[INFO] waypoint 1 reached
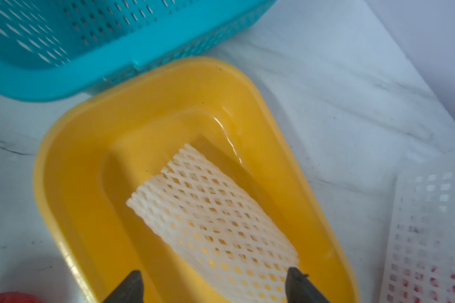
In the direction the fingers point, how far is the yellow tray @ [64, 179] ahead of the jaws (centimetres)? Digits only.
5.2
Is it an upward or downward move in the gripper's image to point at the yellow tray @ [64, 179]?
up
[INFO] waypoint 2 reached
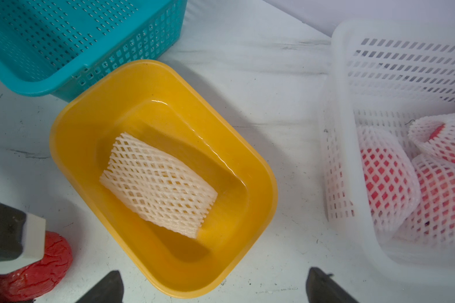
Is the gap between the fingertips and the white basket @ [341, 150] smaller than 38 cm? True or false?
True
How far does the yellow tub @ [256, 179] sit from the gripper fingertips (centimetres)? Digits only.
15.8
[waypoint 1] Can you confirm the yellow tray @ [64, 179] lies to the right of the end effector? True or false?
False
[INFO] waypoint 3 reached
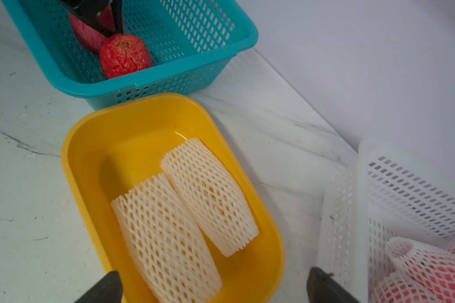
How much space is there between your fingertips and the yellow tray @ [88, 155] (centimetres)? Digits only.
20.2
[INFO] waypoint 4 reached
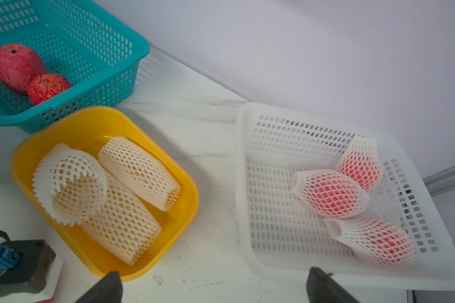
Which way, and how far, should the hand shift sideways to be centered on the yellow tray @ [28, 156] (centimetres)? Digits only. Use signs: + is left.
+26.1
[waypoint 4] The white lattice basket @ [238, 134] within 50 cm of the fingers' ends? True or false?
True
